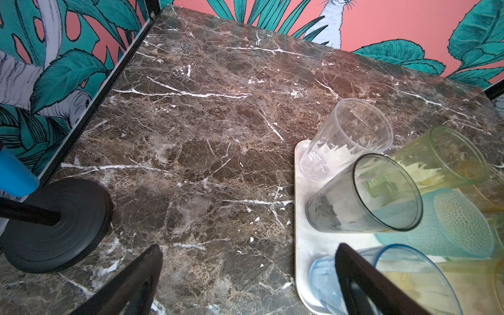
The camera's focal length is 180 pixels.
how far from the black round stand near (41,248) are the gripper tips right now
Give it in mm. Format: JSON
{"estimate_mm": 293}
